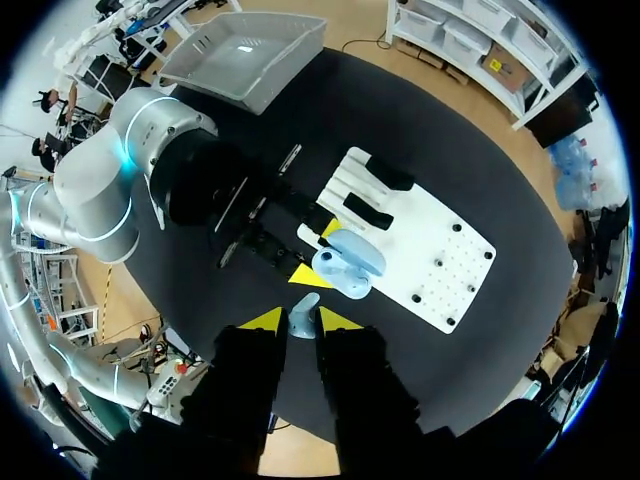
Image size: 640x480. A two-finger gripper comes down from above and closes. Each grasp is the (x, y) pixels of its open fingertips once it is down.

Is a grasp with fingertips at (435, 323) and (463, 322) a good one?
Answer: Yes

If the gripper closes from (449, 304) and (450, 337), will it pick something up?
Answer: Yes

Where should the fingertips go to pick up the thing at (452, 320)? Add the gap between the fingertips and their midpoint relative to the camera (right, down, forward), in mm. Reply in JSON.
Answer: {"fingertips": [[441, 327], [458, 316]], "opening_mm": 34, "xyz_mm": [223, 139, 253]}

